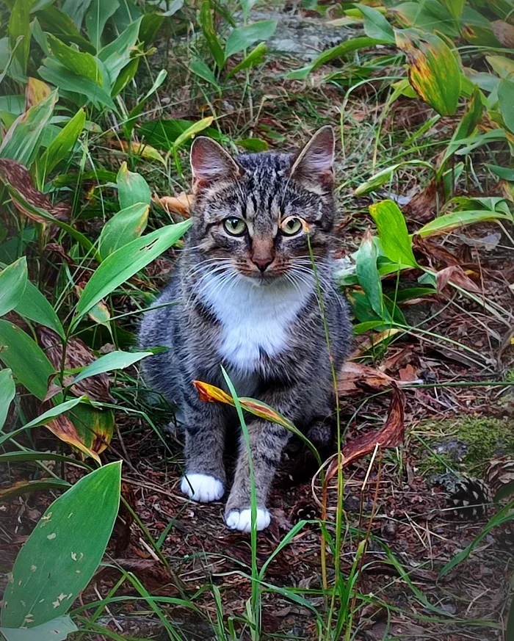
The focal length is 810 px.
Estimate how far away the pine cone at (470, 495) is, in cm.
282.0
